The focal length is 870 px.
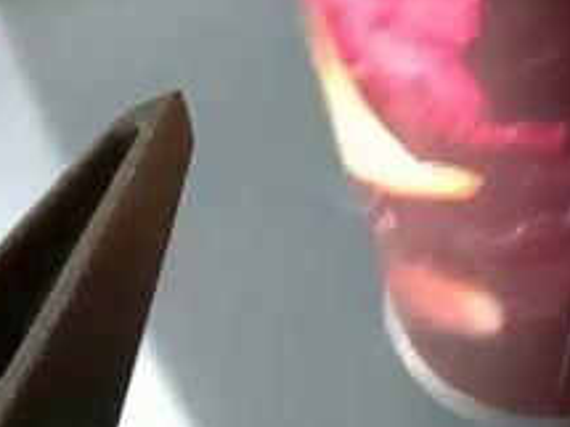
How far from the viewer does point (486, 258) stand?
0.405ft

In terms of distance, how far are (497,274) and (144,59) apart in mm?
155

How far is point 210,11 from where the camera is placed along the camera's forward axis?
259 mm

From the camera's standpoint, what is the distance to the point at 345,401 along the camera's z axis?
0.203m

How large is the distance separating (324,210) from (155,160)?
11.6cm

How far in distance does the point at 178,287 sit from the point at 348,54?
13.5 centimetres

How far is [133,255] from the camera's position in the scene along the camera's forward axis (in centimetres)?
10.8

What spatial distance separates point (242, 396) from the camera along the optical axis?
0.690 ft

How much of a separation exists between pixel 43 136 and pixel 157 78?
33mm

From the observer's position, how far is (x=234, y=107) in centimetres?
24.4

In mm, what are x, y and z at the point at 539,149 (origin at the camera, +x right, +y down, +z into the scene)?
(30, -7, 99)

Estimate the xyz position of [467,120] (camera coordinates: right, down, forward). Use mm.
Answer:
(21, -11, 99)

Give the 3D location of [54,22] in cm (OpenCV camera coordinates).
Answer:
(-6.5, -5.6, 26.5)

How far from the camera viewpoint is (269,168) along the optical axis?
0.772 ft

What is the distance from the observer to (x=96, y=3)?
266 mm

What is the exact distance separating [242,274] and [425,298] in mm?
84

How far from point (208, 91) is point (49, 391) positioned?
16.7 centimetres

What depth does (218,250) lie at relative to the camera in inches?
9.03
